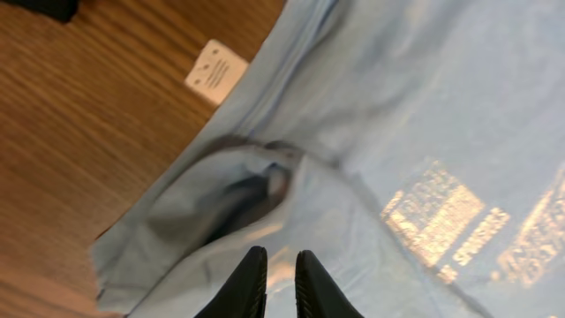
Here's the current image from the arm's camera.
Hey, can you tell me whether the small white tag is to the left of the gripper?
Yes.
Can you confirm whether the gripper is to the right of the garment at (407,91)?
No.
